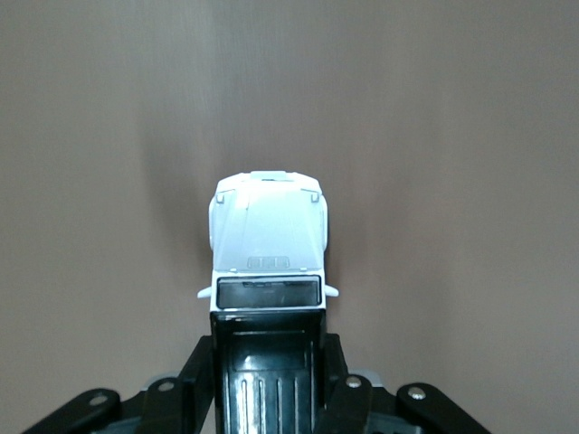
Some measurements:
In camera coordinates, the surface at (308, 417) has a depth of 127 millimetres.
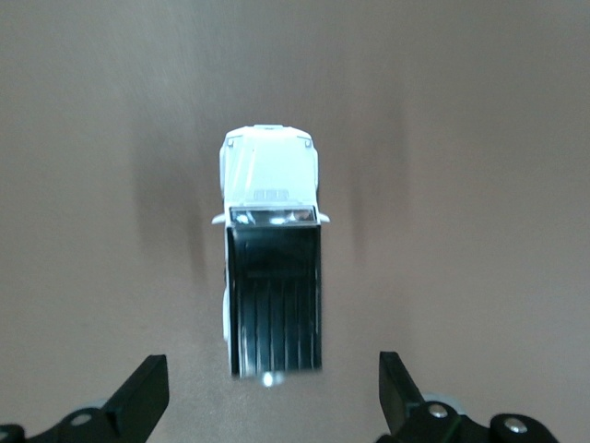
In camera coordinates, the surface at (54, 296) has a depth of 193 millimetres.
